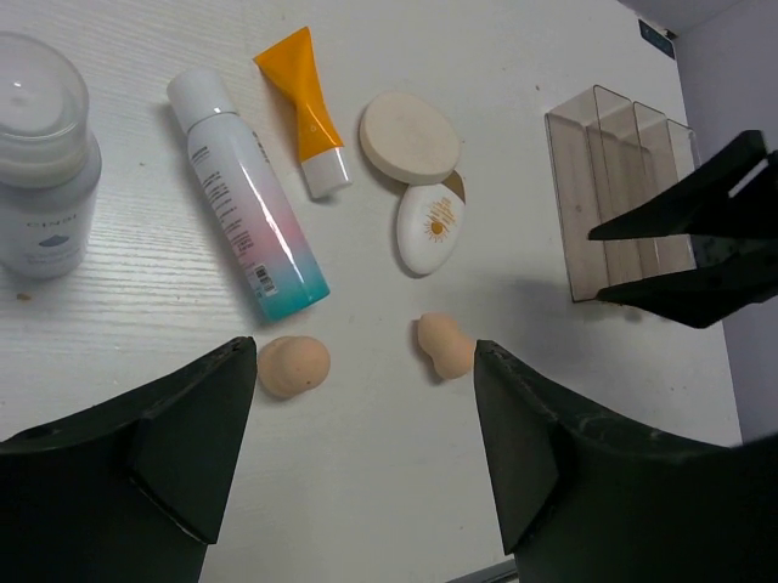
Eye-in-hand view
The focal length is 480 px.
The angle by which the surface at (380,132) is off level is 16°.
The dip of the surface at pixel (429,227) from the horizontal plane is 8°.
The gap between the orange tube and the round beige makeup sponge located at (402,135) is 3.5 centimetres.
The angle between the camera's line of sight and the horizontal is 54°.
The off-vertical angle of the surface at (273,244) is 79°.
